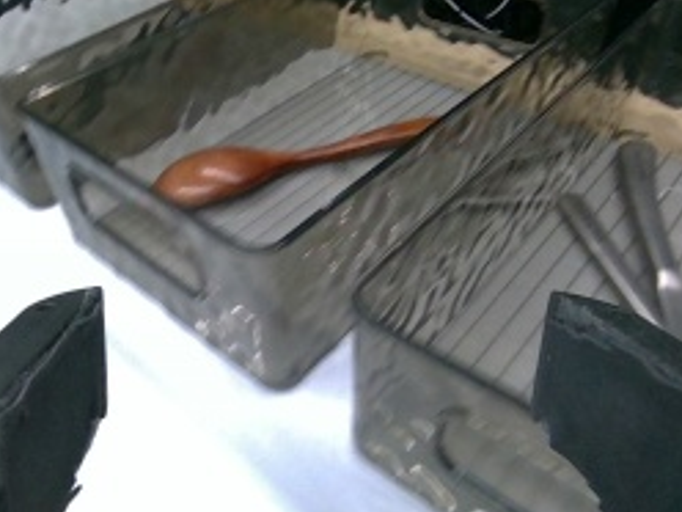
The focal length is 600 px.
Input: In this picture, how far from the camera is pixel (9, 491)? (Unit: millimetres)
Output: Around 59 millimetres.
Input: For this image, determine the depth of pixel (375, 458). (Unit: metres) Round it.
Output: Around 0.20 metres.
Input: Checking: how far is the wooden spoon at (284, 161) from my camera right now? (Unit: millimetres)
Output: Maybe 322 millimetres.
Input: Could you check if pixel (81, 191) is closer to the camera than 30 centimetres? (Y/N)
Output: Y.
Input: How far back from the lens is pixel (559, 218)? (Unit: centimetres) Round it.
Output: The camera is 30 centimetres from pixel (559, 218).
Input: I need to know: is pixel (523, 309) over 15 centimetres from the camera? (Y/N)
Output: Y.
